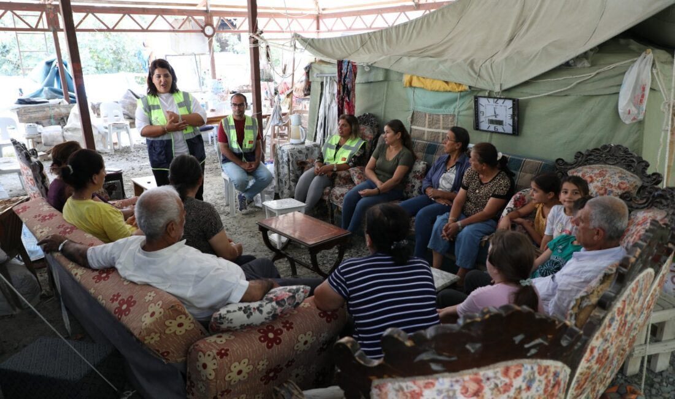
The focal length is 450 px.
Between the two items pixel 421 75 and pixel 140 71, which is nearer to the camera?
pixel 421 75

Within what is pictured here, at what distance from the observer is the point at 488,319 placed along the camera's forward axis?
108 centimetres

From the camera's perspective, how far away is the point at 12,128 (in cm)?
744

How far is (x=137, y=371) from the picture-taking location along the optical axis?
1996mm

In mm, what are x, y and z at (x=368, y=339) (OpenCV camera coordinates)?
(113, 508, 1631)

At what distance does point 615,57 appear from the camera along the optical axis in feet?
9.88

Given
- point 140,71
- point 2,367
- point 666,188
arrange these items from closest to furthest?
1. point 2,367
2. point 666,188
3. point 140,71

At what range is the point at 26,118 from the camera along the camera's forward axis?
340 inches

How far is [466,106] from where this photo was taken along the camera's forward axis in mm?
3967

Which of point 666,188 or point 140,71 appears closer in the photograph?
point 666,188

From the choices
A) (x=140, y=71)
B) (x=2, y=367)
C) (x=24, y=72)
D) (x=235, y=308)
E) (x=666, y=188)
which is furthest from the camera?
(x=140, y=71)

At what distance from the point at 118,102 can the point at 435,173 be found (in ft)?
27.9

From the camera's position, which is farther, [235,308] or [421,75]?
[421,75]

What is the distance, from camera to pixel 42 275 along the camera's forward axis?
11.5 feet

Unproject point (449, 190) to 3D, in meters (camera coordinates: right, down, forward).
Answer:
(0.90, -0.07, 3.61)

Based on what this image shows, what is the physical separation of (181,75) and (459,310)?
11381 mm

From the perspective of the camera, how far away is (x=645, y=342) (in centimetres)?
227

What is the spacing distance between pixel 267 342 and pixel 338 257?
1.74 m

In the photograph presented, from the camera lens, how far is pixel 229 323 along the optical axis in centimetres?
158

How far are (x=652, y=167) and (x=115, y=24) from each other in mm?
8827

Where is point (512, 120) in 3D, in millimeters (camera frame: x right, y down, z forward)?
(1409, -634, 3602)

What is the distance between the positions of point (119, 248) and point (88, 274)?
0.18 m

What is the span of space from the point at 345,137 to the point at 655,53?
2574mm
